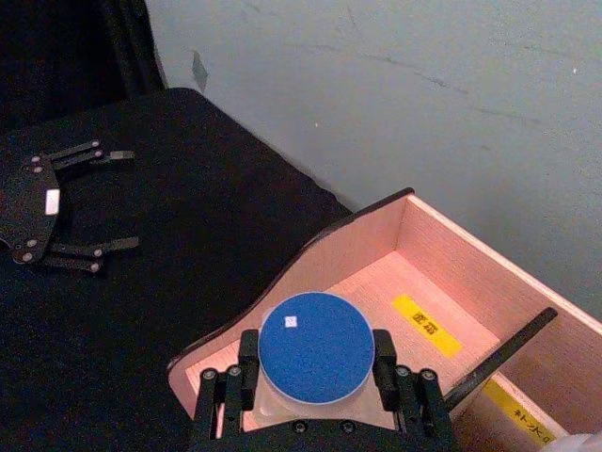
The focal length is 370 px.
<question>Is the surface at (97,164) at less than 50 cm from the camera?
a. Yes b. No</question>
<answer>a. Yes</answer>
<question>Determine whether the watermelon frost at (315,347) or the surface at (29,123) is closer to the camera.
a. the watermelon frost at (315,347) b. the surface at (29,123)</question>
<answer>a. the watermelon frost at (315,347)</answer>
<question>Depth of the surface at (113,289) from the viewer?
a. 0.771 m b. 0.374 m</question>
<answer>b. 0.374 m</answer>
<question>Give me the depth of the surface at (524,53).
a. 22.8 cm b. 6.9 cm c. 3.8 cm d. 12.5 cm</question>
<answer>a. 22.8 cm</answer>
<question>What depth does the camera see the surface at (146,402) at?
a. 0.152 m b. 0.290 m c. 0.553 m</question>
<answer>b. 0.290 m</answer>
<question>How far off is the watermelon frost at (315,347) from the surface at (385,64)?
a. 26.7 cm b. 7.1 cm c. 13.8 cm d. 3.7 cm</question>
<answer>a. 26.7 cm</answer>
